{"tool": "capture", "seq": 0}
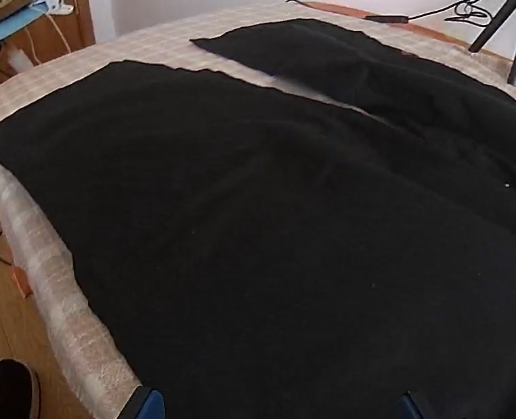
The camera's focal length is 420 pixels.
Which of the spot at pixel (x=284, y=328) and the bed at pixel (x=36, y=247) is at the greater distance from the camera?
the bed at pixel (x=36, y=247)
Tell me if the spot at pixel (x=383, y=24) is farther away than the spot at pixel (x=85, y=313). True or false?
true
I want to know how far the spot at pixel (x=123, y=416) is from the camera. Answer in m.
0.088m
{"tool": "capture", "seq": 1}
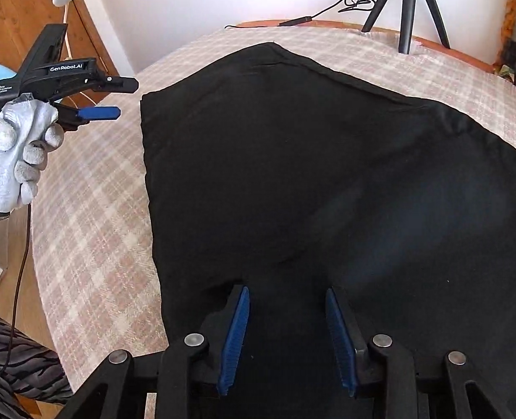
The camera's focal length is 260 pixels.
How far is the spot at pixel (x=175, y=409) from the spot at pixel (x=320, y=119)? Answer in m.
0.195m
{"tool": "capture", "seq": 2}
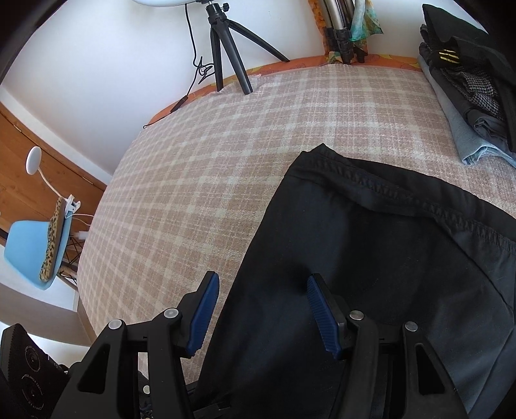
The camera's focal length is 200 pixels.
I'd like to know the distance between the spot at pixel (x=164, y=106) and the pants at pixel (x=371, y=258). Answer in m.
0.719m
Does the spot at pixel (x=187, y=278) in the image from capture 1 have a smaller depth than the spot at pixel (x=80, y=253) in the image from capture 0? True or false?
true
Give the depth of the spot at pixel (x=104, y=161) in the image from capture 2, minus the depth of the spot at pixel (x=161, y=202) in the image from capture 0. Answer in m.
0.893m
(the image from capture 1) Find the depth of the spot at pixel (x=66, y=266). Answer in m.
0.179m
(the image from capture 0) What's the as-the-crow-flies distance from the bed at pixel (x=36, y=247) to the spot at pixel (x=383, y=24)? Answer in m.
0.569m
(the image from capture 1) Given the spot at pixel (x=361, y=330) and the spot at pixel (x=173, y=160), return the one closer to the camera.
the spot at pixel (x=361, y=330)
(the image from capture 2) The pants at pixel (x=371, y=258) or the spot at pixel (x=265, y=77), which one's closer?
the pants at pixel (x=371, y=258)
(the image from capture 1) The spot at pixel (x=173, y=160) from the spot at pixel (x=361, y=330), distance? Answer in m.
0.180m
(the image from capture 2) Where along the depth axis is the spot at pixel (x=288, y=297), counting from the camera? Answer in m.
0.125m
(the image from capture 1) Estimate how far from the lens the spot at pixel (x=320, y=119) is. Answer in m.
0.187m
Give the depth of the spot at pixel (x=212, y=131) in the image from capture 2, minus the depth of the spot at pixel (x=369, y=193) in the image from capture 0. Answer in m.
0.054m
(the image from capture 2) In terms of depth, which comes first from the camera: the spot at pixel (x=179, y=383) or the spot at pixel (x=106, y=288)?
the spot at pixel (x=179, y=383)
